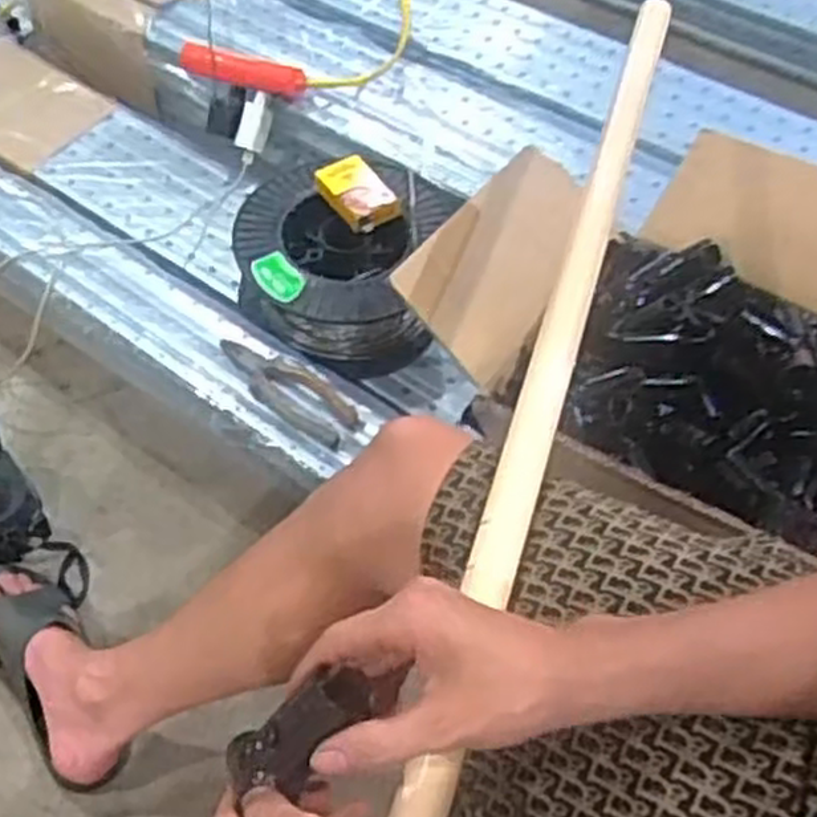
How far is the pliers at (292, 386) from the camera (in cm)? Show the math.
Edges: (220, 351), (363, 414)
True span parallel to the image plane: about 15.6 cm
Span in the image = sqrt((363 - 220)^2 + (414 - 351)^2) = 156 px
Focal length: about 980 px
Depth = focal length * true span / span in the image = 980 * 15.6 / 156 = 98.0 cm
